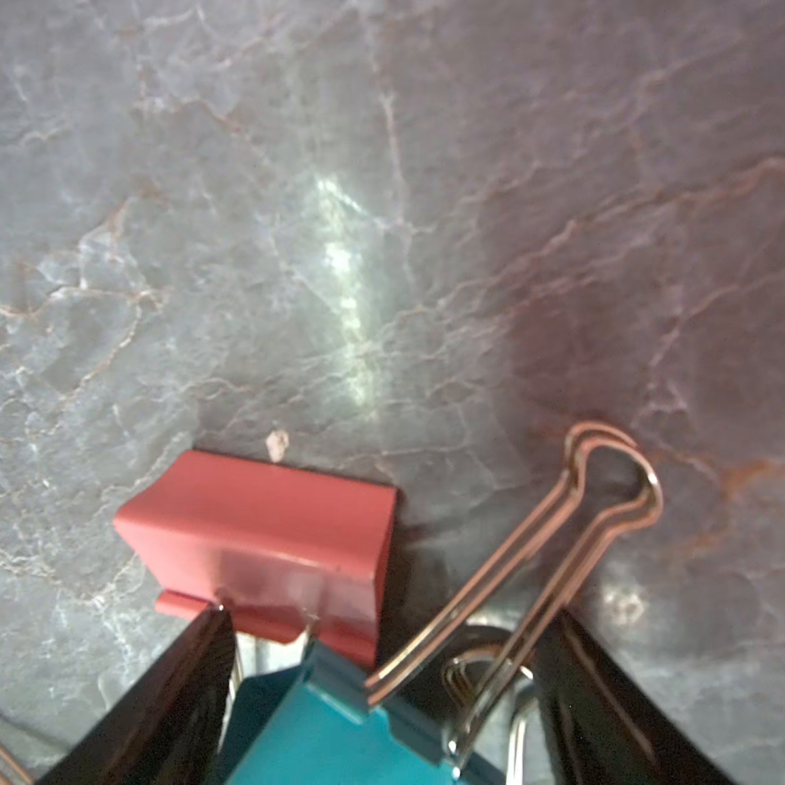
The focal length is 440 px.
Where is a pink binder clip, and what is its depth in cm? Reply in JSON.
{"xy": [263, 538], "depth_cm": 8.2}
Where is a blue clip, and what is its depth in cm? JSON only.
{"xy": [324, 737], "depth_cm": 8.0}
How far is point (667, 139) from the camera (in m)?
0.075
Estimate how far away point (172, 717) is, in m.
0.067
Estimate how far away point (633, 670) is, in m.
0.094
